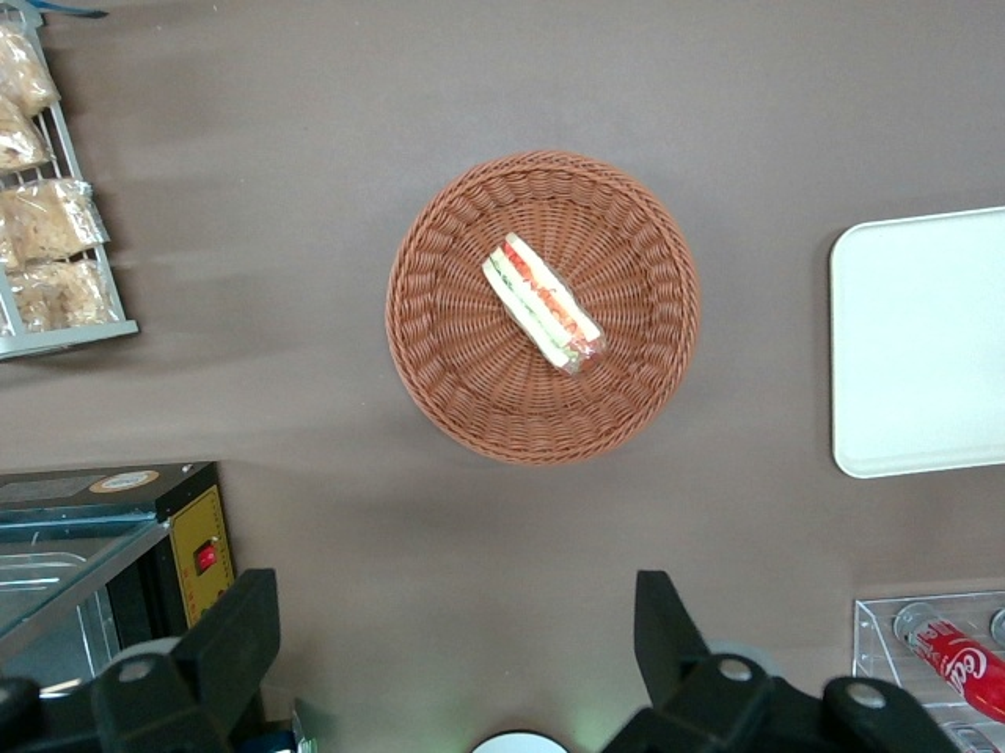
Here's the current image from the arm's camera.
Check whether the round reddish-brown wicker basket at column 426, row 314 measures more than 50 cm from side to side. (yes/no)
No.
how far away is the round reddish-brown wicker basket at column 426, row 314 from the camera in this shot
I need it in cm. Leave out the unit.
61.0
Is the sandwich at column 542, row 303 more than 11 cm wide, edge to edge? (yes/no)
No.
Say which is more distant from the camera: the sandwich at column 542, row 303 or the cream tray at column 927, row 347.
cream tray
